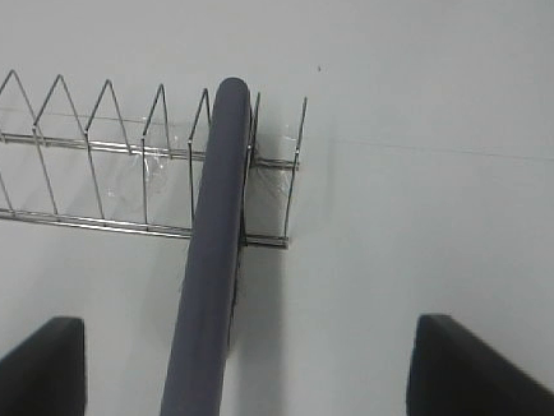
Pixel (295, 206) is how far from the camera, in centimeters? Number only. 54.3
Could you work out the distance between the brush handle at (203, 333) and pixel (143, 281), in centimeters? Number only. 16.1
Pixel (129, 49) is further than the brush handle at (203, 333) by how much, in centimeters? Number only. 30.8
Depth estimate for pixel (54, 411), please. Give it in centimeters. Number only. 10.0
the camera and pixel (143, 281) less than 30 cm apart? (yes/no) No.
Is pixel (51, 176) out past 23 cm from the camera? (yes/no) Yes.
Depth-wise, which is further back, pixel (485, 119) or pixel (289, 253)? pixel (485, 119)
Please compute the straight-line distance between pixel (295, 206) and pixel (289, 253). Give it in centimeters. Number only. 4.9
